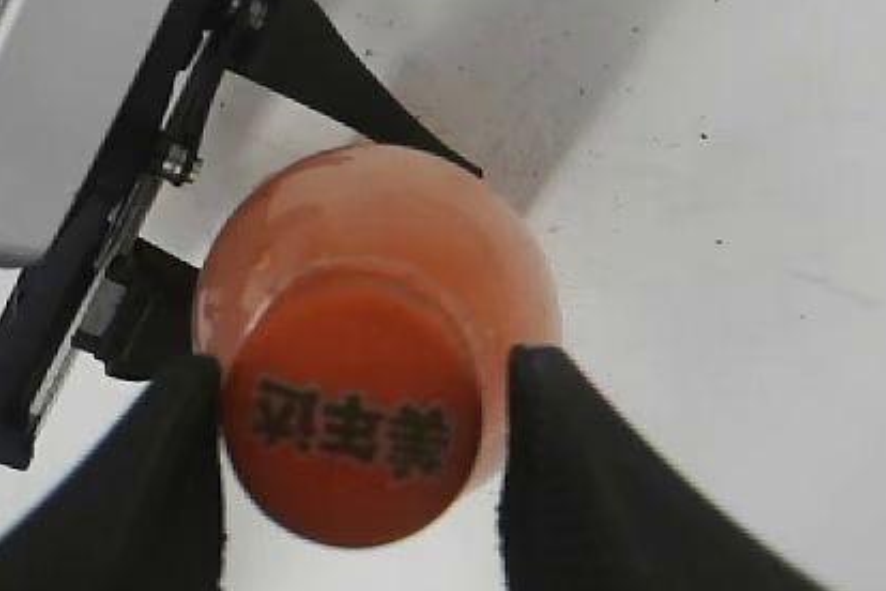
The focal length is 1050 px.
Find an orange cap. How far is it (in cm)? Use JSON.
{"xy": [352, 382], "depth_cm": 11.5}
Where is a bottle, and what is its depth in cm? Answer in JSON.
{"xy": [369, 290], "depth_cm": 11.8}
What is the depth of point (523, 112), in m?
0.343
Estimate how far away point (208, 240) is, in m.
0.352
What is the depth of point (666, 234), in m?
0.343
